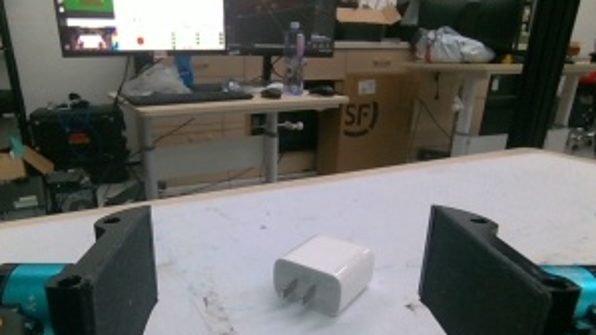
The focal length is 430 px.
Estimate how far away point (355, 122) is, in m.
2.638
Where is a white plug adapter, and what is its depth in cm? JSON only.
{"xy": [323, 272], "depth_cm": 25.6}
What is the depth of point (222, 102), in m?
1.520
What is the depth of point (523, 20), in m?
2.521
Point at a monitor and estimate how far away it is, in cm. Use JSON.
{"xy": [112, 22], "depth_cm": 151.6}
